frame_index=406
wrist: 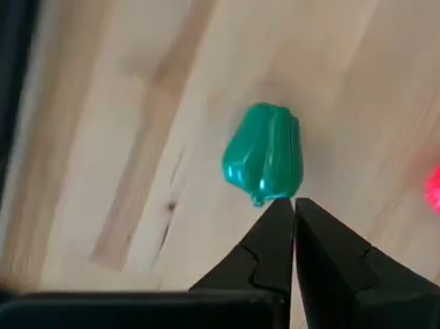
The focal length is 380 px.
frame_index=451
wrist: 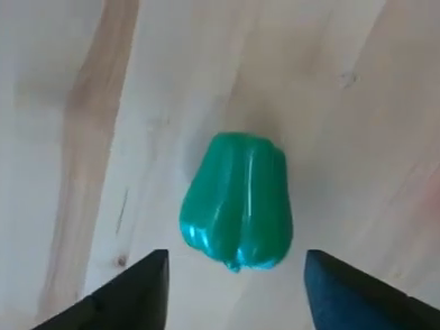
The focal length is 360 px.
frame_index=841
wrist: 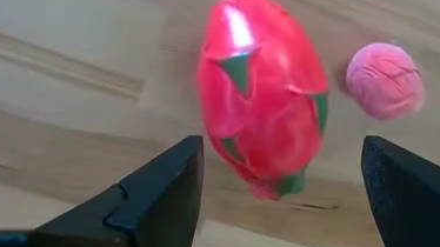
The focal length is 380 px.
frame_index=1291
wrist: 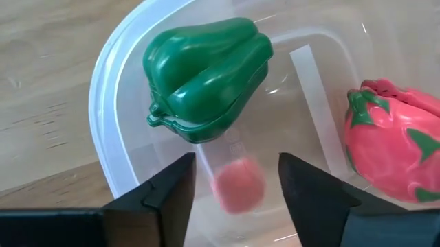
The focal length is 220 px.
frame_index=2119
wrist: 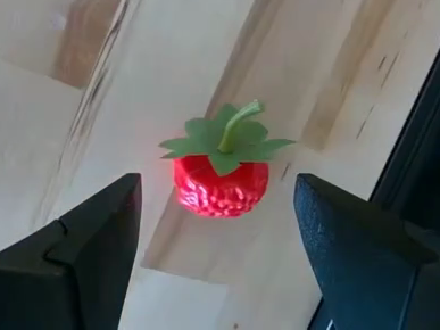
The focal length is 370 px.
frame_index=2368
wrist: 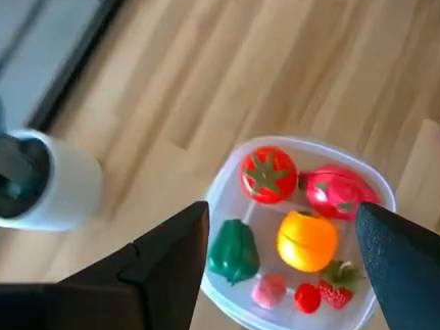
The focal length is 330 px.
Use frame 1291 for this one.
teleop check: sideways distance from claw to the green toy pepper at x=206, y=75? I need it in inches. Best guess: 0.6in to the left.
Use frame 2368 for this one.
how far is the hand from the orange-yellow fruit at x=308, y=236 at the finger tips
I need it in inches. Estimated at 6.7in.
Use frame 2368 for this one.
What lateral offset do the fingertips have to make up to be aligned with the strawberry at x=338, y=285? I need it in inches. Looks like 2.2in to the right.
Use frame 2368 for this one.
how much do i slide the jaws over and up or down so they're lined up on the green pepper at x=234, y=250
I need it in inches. The offset is 1.3in to the left and 4.6in down.
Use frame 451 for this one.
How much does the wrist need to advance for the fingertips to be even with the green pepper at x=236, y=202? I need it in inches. That'd be 1.3in.
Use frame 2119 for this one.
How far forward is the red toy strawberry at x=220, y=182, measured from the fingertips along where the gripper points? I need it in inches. The red toy strawberry at x=220, y=182: 0.3in.
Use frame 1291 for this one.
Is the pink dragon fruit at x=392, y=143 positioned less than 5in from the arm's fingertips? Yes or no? yes
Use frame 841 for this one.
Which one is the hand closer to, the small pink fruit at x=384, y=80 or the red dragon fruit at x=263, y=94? My pick is the red dragon fruit.
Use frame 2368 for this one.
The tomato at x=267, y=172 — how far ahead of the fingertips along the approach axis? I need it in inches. Approx. 6.8in.
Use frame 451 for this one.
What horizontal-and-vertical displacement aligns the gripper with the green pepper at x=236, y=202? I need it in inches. 0.0in to the left and 0.4in up, then it's aligned.
